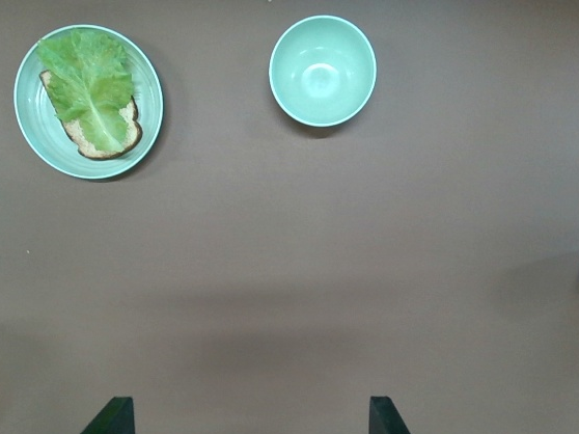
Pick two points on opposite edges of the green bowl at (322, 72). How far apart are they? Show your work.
Physical span ≈ 13.6 cm
Opposite edges: (269, 71), (376, 71)
Span in pixels = 376 - 269 = 107 px
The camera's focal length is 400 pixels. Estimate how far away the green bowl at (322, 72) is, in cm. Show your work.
Depth = focal length * physical span / span in pixels = 400 * 13.6 / 107 = 50.8 cm
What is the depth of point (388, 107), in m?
0.562
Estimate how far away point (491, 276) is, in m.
0.594
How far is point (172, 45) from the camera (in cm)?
55.2
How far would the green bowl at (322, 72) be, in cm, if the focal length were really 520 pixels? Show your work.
Depth = focal length * physical span / span in pixels = 520 * 13.6 / 107 = 66.1 cm
